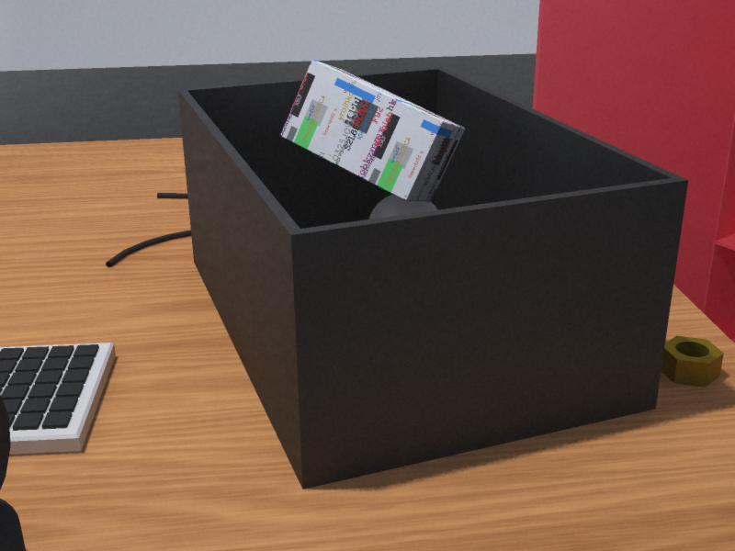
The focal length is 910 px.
Please tell me the depth of the nut near (692, 361) as seen from the camera.
Options: 67cm | 129cm | 34cm | 18cm
67cm
The box near (371, 132) and the spot at (132, 515): which of them is farther from the lens?
Options: the box near (371, 132) | the spot at (132, 515)
the box near (371, 132)
distance from the spot at (238, 424) to the spot at (367, 377)?
Options: 13cm | 24cm
13cm
